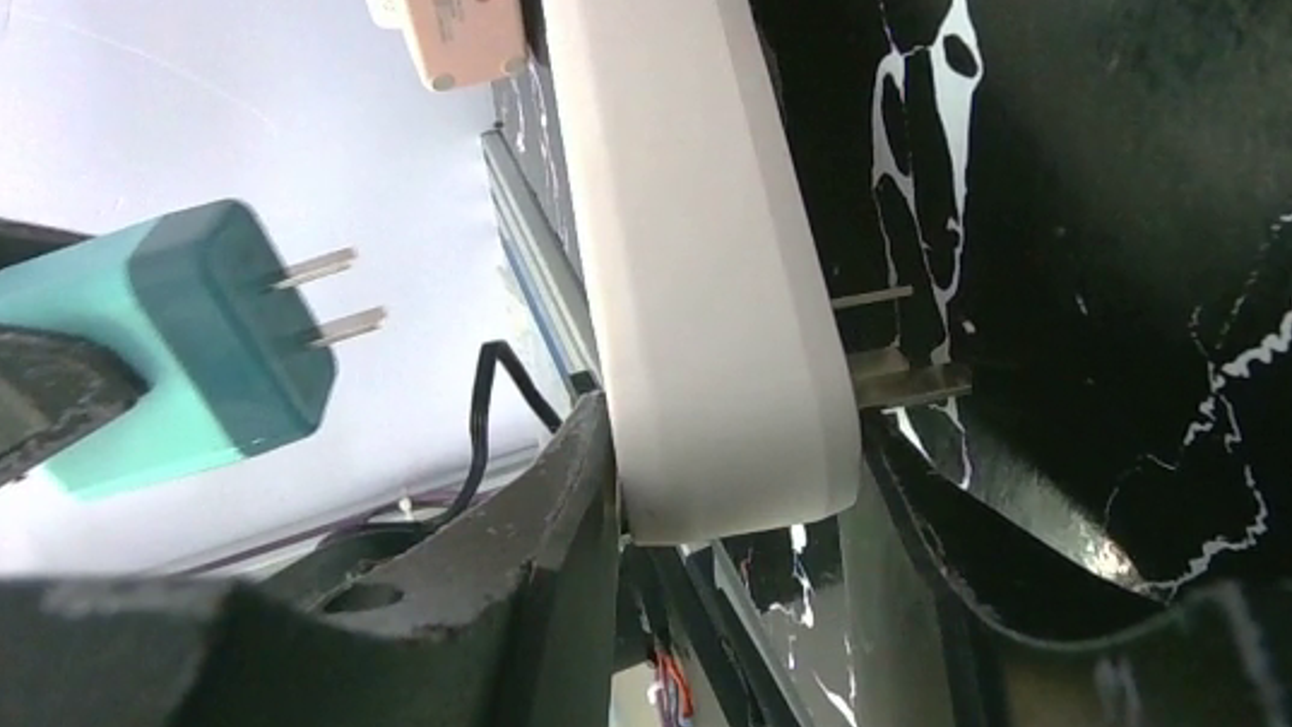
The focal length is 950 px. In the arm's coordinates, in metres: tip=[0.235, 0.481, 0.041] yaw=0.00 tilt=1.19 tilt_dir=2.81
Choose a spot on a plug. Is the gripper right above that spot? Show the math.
Plug: pixel (188, 294)
Spot straight below the gripper: (862, 382)
Offset right in the picture: about -0.044 m
Offset up in the picture: about 0.016 m
Picture right, in the arm's axes = (cos(yaw), sin(yaw)) = (cos(0.00), sin(0.00)) = (1.000, 0.000)
Picture up, in the arm's axes = (-sin(yaw), cos(yaw)) = (0.000, 1.000)
Move = offset right * picture right + offset up * picture up = -0.044 * (1.000, 0.000) + 0.016 * (0.000, 1.000) = (-0.044, 0.016) m
Target = tip + move = (0.235, 0.481) + (-0.044, 0.016) = (0.191, 0.497) m
Length of the move = sqrt((-0.044)^2 + 0.016^2) = 0.047 m
Lined up (within 0.02 m)? 0.047 >= 0.02, so no
